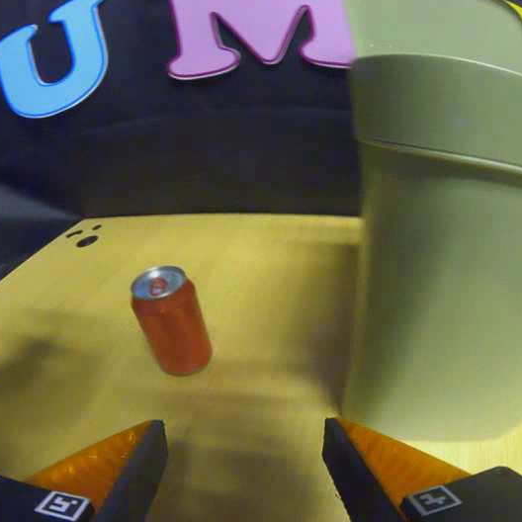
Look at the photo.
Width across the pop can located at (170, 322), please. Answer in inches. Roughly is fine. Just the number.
2
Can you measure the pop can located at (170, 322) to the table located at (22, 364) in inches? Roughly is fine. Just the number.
10
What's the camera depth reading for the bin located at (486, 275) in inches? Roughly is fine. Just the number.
4
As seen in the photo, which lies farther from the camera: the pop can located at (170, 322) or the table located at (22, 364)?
table
